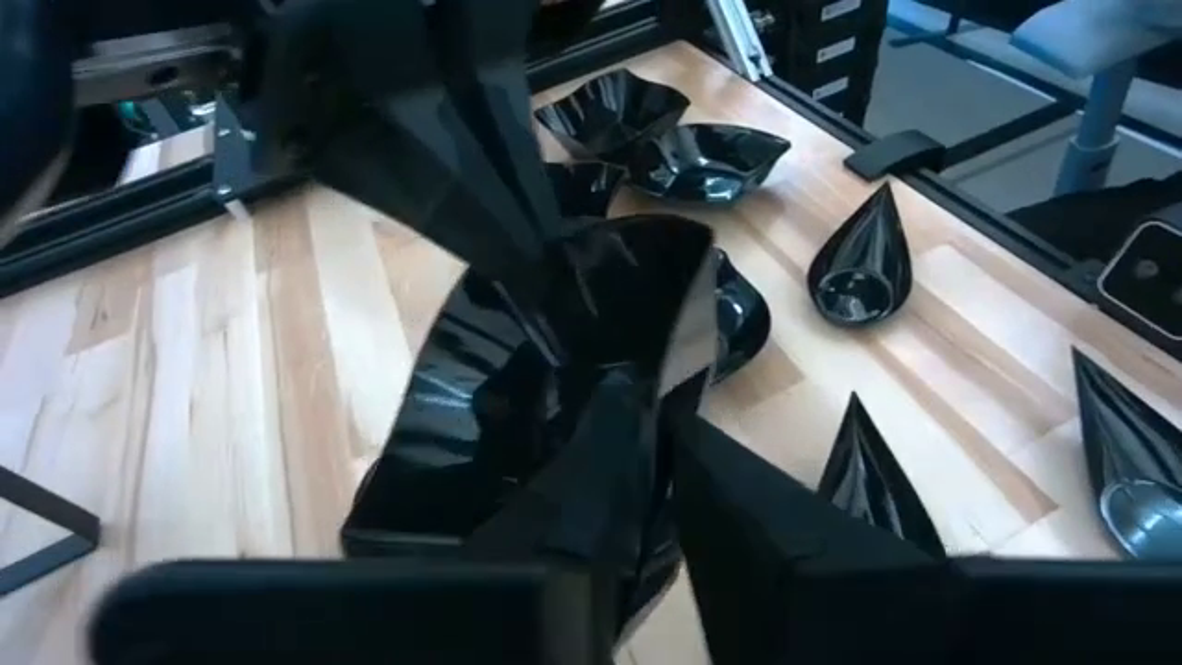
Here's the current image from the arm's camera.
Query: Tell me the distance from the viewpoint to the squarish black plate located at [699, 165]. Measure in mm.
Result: 386 mm.
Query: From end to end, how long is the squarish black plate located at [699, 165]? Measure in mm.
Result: 93 mm.
